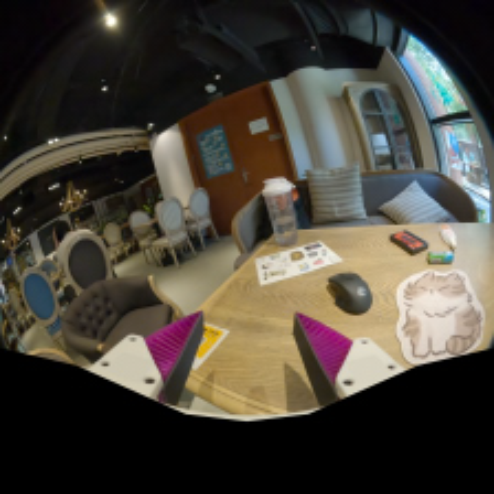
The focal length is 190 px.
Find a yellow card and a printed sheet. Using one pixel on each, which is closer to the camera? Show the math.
Yellow card: pixel (212, 338), depth ≈ 32.7 cm
Printed sheet: pixel (296, 263), depth ≈ 51.0 cm
Comparison: 32.7 < 51.0
Closer: yellow card
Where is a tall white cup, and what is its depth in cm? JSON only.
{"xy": [281, 212], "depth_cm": 58.7}
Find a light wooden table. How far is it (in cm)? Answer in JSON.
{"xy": [265, 320], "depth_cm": 34.2}
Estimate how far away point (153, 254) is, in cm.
343.6
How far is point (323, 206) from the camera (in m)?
1.344
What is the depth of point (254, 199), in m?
1.514
